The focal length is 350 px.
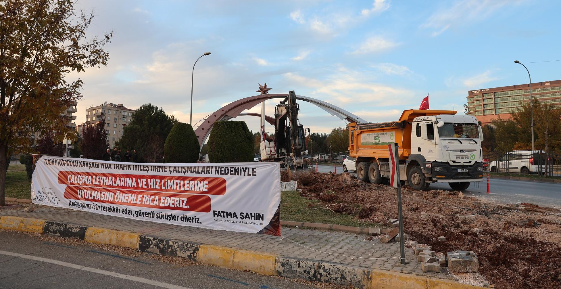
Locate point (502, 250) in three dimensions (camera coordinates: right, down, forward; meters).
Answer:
(3.23, 1.55, 5.06)

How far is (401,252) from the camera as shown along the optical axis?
455cm

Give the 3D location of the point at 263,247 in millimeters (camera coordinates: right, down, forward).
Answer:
(-259, 1614, 5438)

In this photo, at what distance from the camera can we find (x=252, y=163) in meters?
5.97

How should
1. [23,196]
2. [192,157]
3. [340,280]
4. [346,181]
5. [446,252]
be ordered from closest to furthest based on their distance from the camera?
1. [340,280]
2. [446,252]
3. [23,196]
4. [346,181]
5. [192,157]

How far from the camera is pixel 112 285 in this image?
4.14m

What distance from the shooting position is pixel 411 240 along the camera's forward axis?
5.84m

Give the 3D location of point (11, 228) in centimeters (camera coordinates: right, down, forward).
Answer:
(-574, 179, 741)

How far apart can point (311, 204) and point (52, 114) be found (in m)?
7.42

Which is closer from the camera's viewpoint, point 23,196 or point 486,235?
point 486,235

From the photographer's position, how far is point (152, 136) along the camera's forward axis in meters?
40.6

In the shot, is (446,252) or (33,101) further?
(33,101)

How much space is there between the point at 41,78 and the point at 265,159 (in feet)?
56.5

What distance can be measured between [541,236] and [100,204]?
28.5 ft

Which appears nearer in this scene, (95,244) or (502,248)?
(502,248)

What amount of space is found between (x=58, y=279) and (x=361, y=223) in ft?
17.3

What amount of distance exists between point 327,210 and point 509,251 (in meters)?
4.25

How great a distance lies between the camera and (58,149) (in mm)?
26844

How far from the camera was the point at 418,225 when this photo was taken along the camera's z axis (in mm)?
7008

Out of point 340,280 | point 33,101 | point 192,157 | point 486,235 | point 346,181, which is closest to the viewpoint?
point 340,280

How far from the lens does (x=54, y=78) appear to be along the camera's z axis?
949 cm

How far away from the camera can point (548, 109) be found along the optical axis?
106 ft

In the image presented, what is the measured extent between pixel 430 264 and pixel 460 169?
1048 cm
